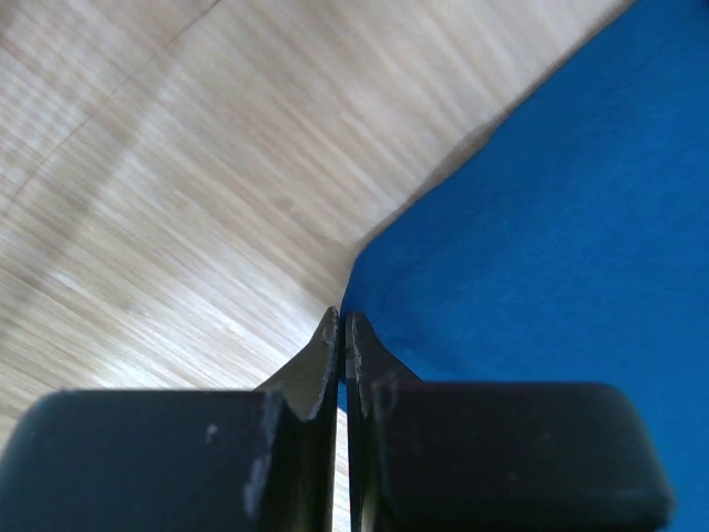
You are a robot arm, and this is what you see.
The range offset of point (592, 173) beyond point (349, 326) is 3 cm.
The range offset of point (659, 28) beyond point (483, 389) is 11 cm.
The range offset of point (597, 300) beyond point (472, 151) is 3 cm.
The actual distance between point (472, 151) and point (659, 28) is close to 7 cm.
